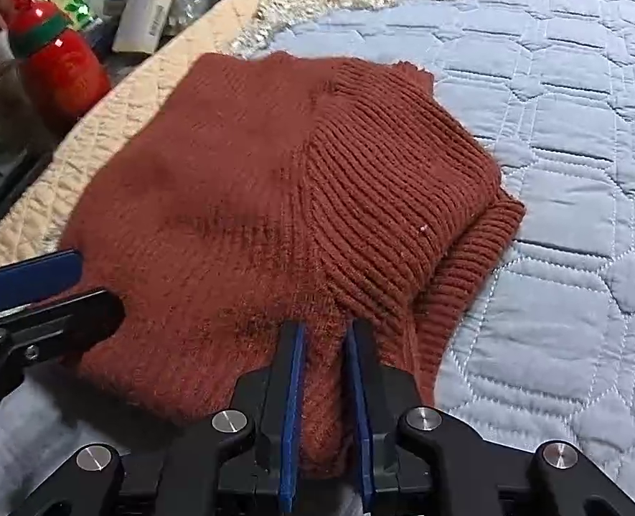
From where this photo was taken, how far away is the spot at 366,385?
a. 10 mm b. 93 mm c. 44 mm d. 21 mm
b
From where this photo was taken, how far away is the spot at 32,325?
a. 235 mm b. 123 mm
b
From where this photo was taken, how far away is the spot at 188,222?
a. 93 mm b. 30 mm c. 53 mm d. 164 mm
d
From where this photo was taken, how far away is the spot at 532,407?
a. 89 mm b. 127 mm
b
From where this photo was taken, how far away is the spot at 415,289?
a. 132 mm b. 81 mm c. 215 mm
a
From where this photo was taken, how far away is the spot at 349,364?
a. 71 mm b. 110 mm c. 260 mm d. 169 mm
b
